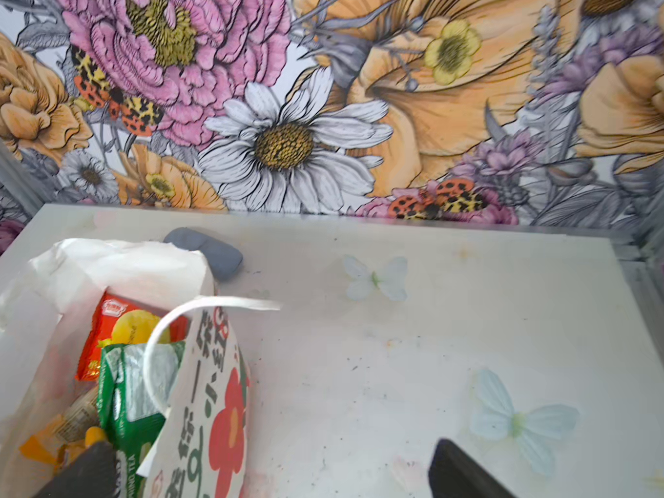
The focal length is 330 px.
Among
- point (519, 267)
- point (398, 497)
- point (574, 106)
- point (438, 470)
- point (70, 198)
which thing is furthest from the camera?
point (70, 198)

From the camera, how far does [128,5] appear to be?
0.420 meters

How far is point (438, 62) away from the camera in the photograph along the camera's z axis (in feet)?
1.491

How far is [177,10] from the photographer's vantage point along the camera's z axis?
42.2 centimetres

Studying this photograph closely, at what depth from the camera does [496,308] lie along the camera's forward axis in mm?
512

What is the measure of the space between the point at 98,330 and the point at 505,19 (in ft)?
1.746

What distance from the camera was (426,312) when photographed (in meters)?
0.506

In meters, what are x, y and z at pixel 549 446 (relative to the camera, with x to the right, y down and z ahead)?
(0.235, 0.206, 0.404)

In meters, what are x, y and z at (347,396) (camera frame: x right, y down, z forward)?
(0.017, 0.180, 0.427)

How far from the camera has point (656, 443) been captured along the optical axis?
0.412 m

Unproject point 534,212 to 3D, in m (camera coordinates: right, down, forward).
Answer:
(0.321, -0.052, 0.614)

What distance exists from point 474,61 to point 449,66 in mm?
27

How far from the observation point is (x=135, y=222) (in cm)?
63.3

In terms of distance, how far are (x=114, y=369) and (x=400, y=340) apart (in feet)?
1.194

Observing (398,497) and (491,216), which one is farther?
(491,216)

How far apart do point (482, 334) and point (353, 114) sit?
1.117 ft

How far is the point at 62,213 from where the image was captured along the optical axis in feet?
2.156

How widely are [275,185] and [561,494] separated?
0.545 m

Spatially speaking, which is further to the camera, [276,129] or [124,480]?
[276,129]

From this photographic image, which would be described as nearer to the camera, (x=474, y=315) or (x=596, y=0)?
(x=596, y=0)

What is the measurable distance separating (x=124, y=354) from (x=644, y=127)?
25.29 inches

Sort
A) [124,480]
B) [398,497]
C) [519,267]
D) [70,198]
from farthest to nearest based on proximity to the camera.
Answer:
[70,198] → [519,267] → [398,497] → [124,480]

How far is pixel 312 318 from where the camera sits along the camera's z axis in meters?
0.496
